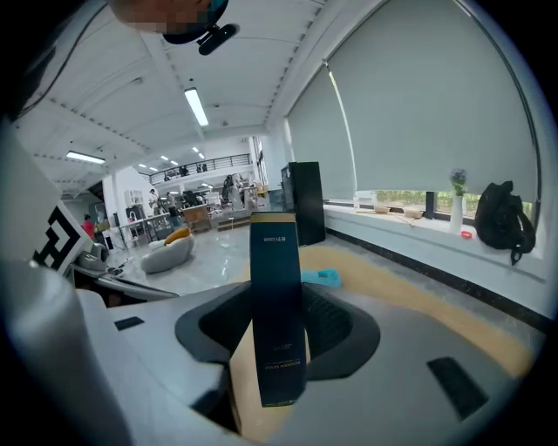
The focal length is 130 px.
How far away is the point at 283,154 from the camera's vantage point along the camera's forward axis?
2.92 meters

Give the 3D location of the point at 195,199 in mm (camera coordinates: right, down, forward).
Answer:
(-2707, -663, 3805)

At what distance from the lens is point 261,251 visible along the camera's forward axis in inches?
4.17

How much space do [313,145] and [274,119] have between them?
1672mm

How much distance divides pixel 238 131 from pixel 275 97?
151.9 centimetres

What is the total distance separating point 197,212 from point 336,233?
11.178ft

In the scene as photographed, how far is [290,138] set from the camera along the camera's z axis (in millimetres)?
2774

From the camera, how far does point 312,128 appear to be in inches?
75.88

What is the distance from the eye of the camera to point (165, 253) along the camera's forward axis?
1.33m

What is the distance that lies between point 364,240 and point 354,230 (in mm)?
171

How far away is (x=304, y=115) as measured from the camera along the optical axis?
6.554ft

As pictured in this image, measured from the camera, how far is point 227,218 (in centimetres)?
381.3

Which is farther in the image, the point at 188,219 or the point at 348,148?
the point at 188,219

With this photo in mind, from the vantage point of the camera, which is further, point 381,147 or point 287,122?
point 287,122

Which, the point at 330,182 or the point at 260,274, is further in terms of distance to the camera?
the point at 330,182

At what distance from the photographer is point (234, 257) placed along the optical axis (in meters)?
1.63

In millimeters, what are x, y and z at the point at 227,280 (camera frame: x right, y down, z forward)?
(-493, 583, 1147)

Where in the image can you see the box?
[277, 313]
